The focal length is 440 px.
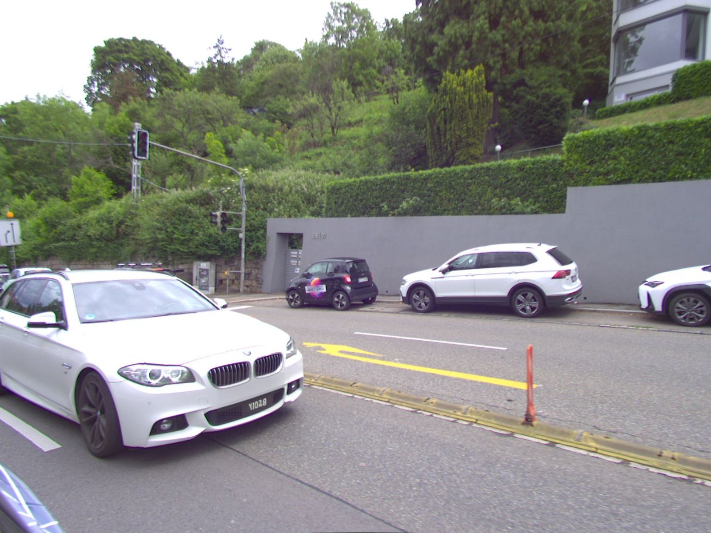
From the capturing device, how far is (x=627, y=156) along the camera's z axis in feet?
38.7

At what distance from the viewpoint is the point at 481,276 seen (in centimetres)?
1086

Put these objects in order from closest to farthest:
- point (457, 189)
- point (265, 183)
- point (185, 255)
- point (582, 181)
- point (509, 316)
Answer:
point (509, 316) → point (582, 181) → point (457, 189) → point (185, 255) → point (265, 183)

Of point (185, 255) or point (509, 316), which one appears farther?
point (185, 255)

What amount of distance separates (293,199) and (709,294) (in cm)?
1610

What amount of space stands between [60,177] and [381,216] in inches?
1543

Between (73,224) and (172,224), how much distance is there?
353 inches

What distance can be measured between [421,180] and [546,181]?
431cm

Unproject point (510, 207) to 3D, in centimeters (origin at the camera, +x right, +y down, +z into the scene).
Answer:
(492, -181, 1389)

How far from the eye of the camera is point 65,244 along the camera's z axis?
84.6 ft

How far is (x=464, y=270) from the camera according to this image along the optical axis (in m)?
11.0

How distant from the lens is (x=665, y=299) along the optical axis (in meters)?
8.70

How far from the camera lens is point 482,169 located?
572 inches

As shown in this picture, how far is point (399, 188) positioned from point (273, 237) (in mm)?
6198

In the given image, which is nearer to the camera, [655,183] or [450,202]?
[655,183]

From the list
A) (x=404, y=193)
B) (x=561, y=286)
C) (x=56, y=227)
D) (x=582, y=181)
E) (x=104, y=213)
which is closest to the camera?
(x=561, y=286)

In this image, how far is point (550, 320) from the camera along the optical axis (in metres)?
9.90

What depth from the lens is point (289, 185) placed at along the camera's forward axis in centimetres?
2160

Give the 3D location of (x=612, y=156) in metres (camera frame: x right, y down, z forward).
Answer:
(7.09, -2.95, 12.06)

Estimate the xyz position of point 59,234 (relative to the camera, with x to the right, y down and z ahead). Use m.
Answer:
(-17.42, -1.84, 26.51)

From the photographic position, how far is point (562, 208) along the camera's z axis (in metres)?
13.0

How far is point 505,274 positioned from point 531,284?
2.12 feet

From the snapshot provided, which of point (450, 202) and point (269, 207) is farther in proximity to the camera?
point (269, 207)
